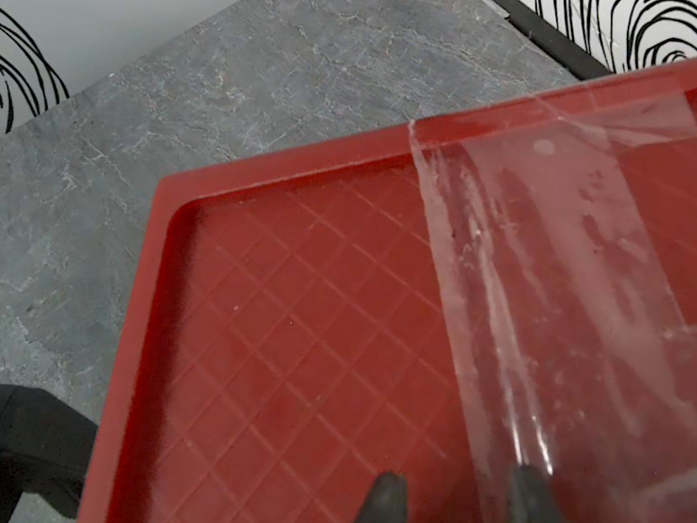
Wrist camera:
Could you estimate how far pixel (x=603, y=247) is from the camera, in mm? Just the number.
110

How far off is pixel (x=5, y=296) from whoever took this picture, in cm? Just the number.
50

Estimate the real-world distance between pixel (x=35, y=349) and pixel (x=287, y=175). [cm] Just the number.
38

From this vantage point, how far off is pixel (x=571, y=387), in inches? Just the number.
4

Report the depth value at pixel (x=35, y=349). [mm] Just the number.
462

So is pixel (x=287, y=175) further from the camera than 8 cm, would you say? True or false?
True.

